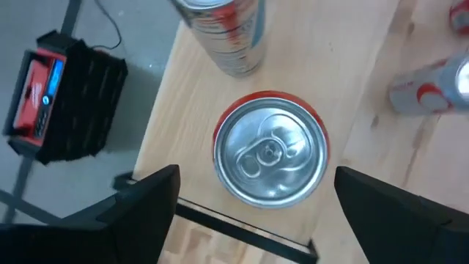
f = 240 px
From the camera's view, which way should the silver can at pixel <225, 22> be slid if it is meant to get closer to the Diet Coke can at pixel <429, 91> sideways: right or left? right
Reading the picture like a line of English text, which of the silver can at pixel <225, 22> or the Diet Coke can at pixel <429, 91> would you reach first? the silver can
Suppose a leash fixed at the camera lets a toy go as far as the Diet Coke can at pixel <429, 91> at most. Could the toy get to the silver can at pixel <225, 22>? yes
